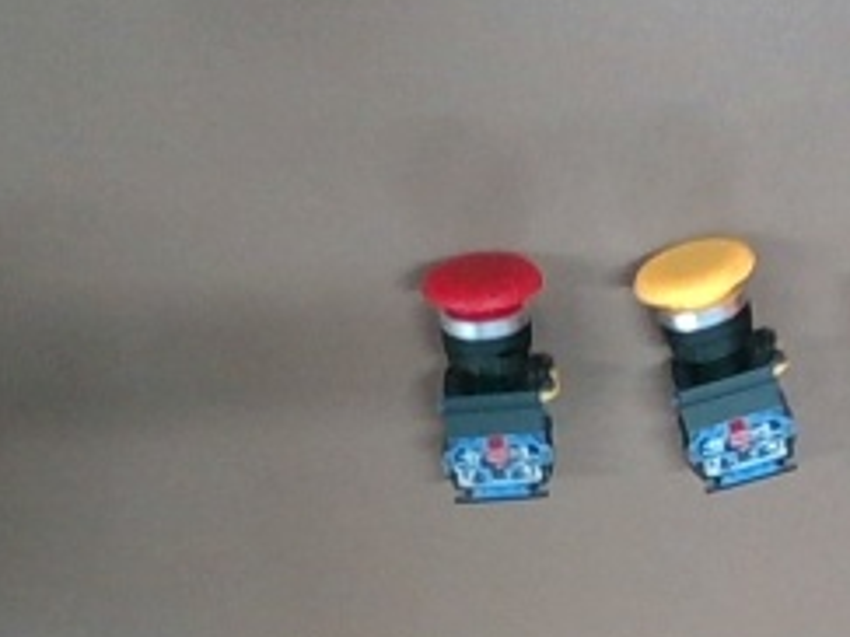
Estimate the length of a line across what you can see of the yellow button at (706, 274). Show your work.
Physical size ≈ 3.4 cm
Edges: (638, 274), (750, 274)
Size in pixels = 750 - 638 = 112 px
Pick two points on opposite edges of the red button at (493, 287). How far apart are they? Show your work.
Physical size ≈ 3.7 cm
Edges: (425, 287), (540, 287)
Size in pixels = 540 - 425 = 115 px
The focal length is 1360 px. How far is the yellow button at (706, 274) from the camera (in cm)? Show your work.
Distance from the camera = focal length * physical size / size in pixels = 1360 * 3.4 / 112 = 41.3 cm
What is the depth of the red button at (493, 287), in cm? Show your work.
Distance from the camera = focal length * physical size / size in pixels = 1360 * 3.7 / 115 = 43.8 cm
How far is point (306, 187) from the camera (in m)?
0.430
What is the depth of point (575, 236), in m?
0.437
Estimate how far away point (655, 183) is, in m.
0.429
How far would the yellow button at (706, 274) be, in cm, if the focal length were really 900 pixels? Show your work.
Distance from the camera = focal length * physical size / size in pixels = 900 * 3.4 / 112 = 27.3 cm
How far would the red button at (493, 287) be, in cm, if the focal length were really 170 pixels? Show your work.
Distance from the camera = focal length * physical size / size in pixels = 170 * 3.7 / 115 = 5.5 cm
